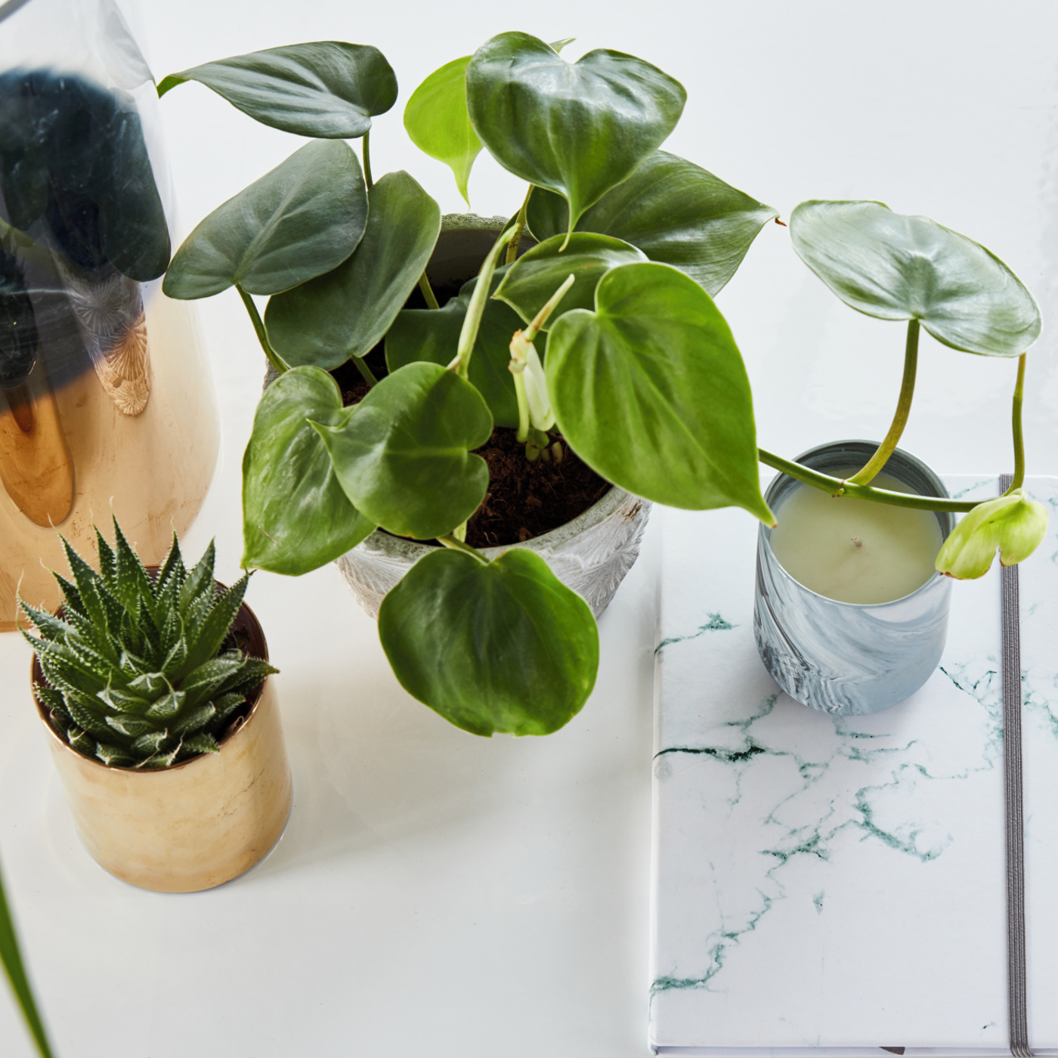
What would you say the width of the gold metallic pot at pixel 185,799 is? Answer: Roughly 0.083 m
What's the actual width across the textured white pot at pixel 563,547? Answer: Roughly 0.160 m
What's the actual width across the marbled gray candle holder at pixel 849,632? Answer: Roughly 0.074 m
How far into the scene is the textured white pot at pixel 563,547, counting from the camera? Answer: Roughly 0.659 m
